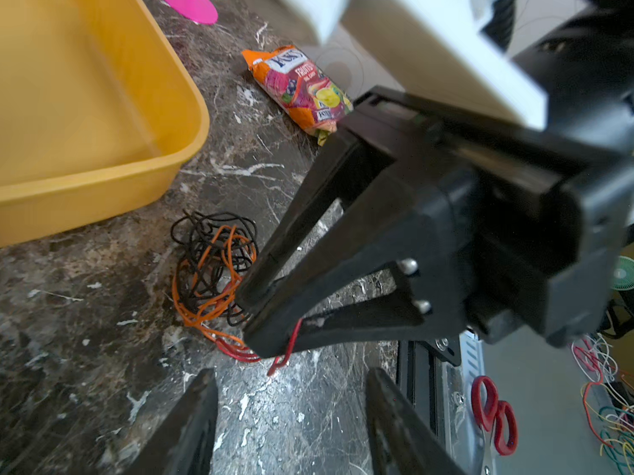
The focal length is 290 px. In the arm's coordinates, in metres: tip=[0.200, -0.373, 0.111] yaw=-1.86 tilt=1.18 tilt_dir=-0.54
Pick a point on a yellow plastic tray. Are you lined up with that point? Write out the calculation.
Yellow plastic tray: pixel (48, 112)
Where the gripper would land if lowered vertically: (196, 412)
Offset right in the picture ≈ -0.135 m
Offset up in the picture ≈ 0.157 m
Picture right, in the arm's axes = (cos(yaw), sin(yaw)) = (cos(-1.86), sin(-1.86)) = (-0.285, -0.958)
Picture up, in the arm's axes = (-sin(yaw), cos(yaw)) = (0.958, -0.285)
Move = offset right · picture right + offset up · picture up = -0.135 · (-0.285, -0.958) + 0.157 · (0.958, -0.285) = (0.189, 0.085) m
New position = tip + move = (0.200, -0.373) + (0.189, 0.085) = (0.389, -0.288) m
Distance to move = √(0.189² + 0.085²) = 0.207 m
Lined up (within 0.02 m)? 0.207 ≥ 0.02, so no
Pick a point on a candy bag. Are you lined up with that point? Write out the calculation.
Candy bag: pixel (302, 89)
Where the gripper would land if lowered vertically: (196, 412)
Offset right in the picture ≈ 0.057 m
Offset up in the picture ≈ 0.313 m
Picture right, in the arm's axes = (cos(yaw), sin(yaw)) = (cos(-1.86), sin(-1.86)) = (-0.285, -0.958)
Picture up, in the arm's axes = (-sin(yaw), cos(yaw)) = (0.958, -0.285)
Move = offset right · picture right + offset up · picture up = 0.057 · (-0.285, -0.958) + 0.313 · (0.958, -0.285) = (0.284, -0.144) m
New position = tip + move = (0.200, -0.373) + (0.284, -0.144) = (0.484, -0.517) m
Distance to move = √(0.284² + (-0.144)²) = 0.318 m
Lined up (within 0.02 m)? 0.318 ≥ 0.02, so no
